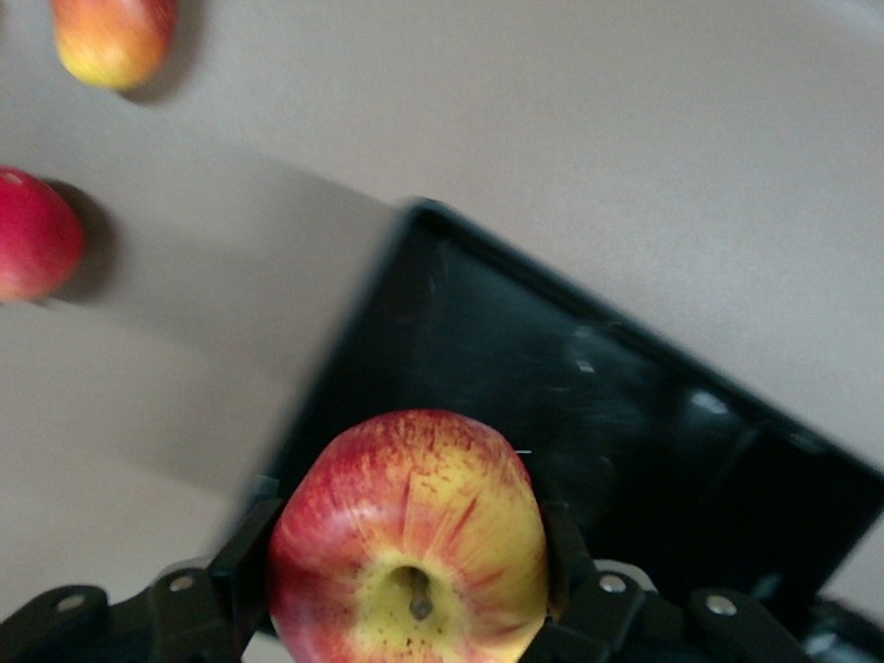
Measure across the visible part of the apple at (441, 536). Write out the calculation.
Actual size ≈ 6.9 cm
Edge pixels: (272, 536), (544, 536)
Size in pixels = 544 − 272 = 272 px
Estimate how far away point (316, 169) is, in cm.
36.0
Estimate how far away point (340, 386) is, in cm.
40.1
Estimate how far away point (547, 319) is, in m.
0.394
